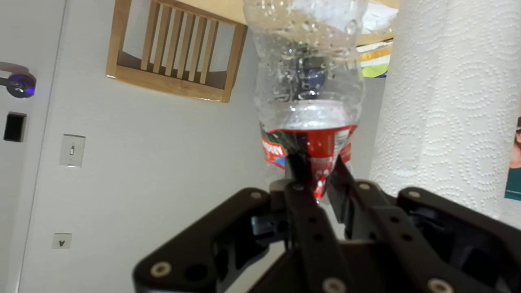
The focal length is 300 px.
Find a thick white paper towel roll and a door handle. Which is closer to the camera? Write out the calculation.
Thick white paper towel roll: at (449, 110), depth ≈ 29.0 cm
Door handle: at (20, 84), depth ≈ 108.2 cm
Comparison: 29.0 < 108.2
Closer to the camera: thick white paper towel roll
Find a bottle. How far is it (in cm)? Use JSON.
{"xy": [308, 95], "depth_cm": 14.7}
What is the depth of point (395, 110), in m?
0.33
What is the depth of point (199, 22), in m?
1.18
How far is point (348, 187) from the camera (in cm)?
13.7
